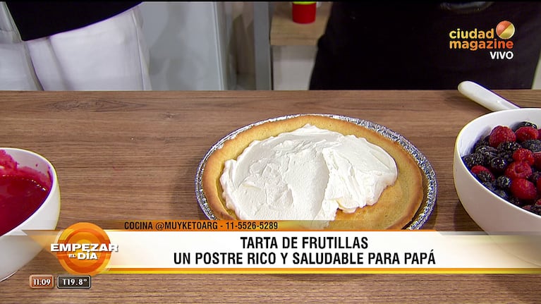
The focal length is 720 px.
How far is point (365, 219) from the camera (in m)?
0.712
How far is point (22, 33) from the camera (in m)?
1.048
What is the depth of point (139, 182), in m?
0.801
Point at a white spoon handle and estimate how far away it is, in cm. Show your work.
Position in the image: (484, 96)
Edges: (458, 84), (518, 108)
Size in pixels = sqrt((518 - 458)^2 + (108 - 84)^2) = 65 px
Physical size: about 8.0 cm
Distance = focal length * physical size / size in pixels = 720 * 8.0 / 65 = 88.6 cm
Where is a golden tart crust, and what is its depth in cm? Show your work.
Position in the image: (365, 216)
Edges: (210, 155), (424, 191)
Size in pixels = sqrt((424 - 210)^2 + (191 - 155)^2) = 217 px
Physical size: about 22.5 cm
Distance = focal length * physical size / size in pixels = 720 * 22.5 / 217 = 74.7 cm
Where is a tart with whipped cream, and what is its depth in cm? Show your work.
Position in the image: (314, 174)
Edges: (204, 170), (422, 180)
Size in pixels = sqrt((422 - 204)^2 + (180 - 170)^2) = 218 px
Physical size: about 22.4 cm
Distance = focal length * physical size / size in pixels = 720 * 22.4 / 218 = 74.0 cm
